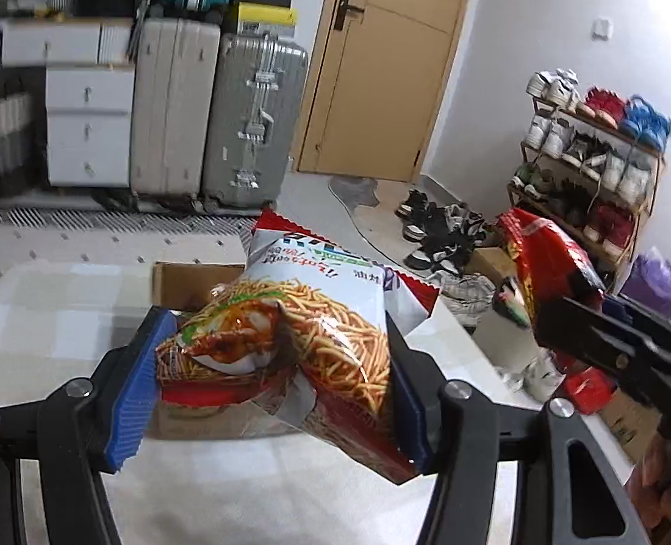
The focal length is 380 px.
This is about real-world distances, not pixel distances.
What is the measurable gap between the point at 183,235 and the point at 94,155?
20.52 inches

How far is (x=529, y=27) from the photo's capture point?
5.664 feet

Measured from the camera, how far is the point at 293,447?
0.366m

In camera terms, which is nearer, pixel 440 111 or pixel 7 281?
pixel 7 281

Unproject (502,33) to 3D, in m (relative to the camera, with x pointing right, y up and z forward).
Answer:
(1.187, 1.482, 1.933)

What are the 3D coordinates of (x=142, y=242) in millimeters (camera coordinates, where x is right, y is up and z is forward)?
(-708, 97, 1259)

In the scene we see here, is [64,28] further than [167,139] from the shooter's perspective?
No

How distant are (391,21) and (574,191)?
1480 millimetres

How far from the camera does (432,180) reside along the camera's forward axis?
2.763 meters

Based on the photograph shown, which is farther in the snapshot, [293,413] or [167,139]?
[167,139]

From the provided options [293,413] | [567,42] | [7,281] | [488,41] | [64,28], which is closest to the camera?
[293,413]

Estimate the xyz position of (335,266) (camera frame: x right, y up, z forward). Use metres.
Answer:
(0.000, 0.002, 0.115)

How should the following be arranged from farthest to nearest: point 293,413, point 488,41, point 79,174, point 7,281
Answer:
point 488,41 > point 79,174 > point 7,281 > point 293,413

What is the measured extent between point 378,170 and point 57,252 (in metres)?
2.145

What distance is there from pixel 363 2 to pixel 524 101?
1131 millimetres

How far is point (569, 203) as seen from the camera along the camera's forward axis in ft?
4.962

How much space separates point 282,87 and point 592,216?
1.465m

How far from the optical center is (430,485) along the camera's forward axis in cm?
36.4

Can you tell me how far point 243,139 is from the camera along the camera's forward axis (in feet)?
4.806

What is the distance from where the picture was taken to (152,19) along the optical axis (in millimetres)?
1050

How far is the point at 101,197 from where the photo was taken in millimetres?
1388

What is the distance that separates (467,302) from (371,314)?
1.461 m

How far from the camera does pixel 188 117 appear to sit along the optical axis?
4.311ft
